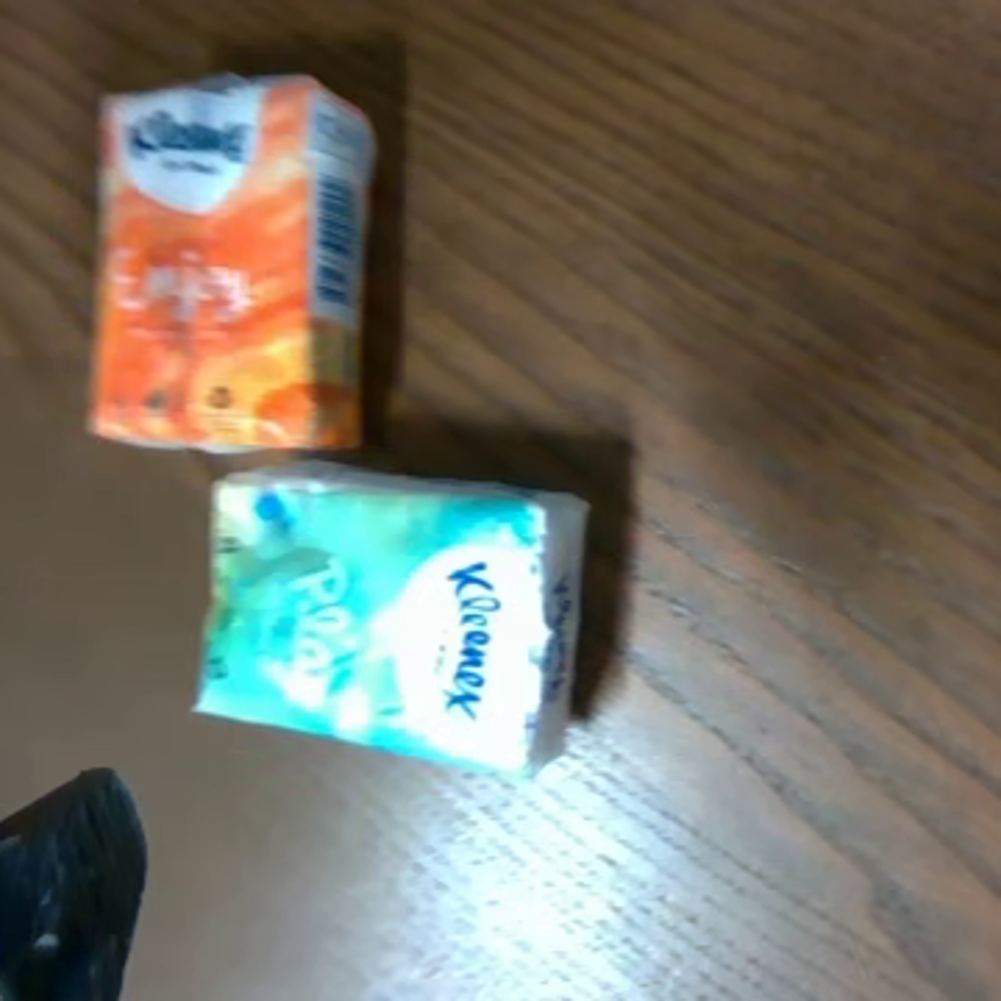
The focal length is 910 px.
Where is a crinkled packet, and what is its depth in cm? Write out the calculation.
Pixel: (234, 154)
Opposite edges: (226, 449), (241, 80)
Apparent size = √((241 - 226)² + (449 - 80)²) = 369 px
Actual size ≈ 7.5 cm
Distance from the camera = focal length · actual size / apparent size = 910 · 7.5 / 369 = 18.5 cm
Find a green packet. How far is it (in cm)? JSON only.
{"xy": [396, 579], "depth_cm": 16.6}
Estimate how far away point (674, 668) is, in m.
0.18
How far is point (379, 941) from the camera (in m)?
0.21
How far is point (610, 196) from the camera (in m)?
0.18
